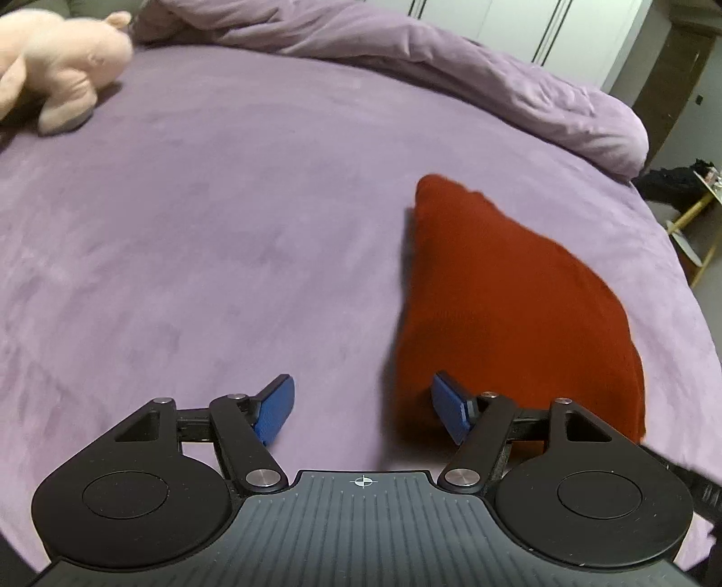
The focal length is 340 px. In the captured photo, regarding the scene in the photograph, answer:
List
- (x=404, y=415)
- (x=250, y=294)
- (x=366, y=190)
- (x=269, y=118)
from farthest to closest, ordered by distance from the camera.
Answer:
(x=269, y=118) > (x=366, y=190) > (x=250, y=294) > (x=404, y=415)

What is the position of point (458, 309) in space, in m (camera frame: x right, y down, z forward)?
(0.058, 0.007, 0.201)

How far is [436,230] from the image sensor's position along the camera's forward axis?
258 millimetres

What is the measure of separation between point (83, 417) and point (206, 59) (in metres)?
0.810

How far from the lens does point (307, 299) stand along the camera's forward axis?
248mm

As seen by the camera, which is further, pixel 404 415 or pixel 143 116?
pixel 143 116

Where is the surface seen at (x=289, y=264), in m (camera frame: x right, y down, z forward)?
(-0.059, -0.027, 0.267)

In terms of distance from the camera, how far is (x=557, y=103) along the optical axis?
0.688m

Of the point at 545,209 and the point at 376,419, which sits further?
the point at 545,209

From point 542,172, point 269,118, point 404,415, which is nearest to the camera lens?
point 404,415

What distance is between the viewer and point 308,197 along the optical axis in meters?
0.328

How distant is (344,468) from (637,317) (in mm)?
421

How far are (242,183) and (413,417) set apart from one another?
0.280m

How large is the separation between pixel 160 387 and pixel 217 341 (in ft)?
0.167

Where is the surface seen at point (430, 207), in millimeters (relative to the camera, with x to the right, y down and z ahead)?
(58, -78, 282)

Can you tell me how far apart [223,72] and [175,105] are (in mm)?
209

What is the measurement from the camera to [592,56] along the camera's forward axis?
50.00 inches

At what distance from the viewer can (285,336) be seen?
0.224 metres

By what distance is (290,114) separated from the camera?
17.68 inches

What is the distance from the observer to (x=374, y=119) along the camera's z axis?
49.5cm

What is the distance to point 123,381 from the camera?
0.573ft

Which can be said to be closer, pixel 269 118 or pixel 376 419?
pixel 376 419

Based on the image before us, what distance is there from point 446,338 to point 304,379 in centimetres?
9.1
